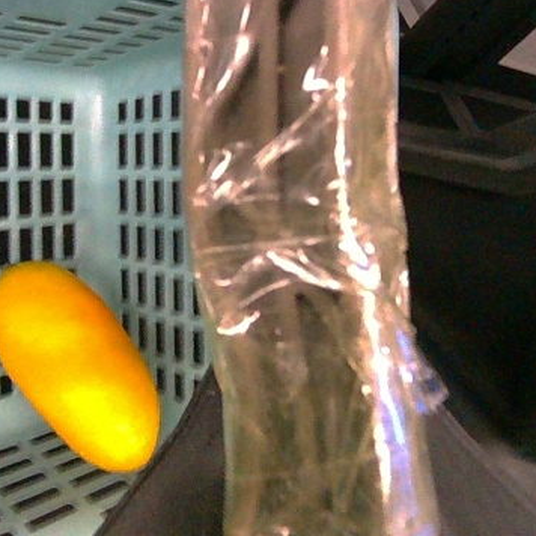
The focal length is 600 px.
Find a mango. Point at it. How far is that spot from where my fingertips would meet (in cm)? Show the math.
Where the fingertips would meet: pixel (297, 291), depth ~ 10.2 cm
Mango: pixel (73, 366), depth ~ 27.8 cm
Ahead = object depth - fingertip depth = 27.8 - 10.2 = 17.6 cm
Right of the fingertips ~ -8.6 cm
Down from the fingertips ~ 6.7 cm
Total distance = sqrt(ahead**2 + right**2 + down**2) = sqrt(17.6**2 + (-8.6)**2 + 6.7**2) = 20.7 cm
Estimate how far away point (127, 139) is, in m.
0.341
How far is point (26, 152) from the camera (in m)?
0.345
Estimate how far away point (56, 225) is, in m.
0.353
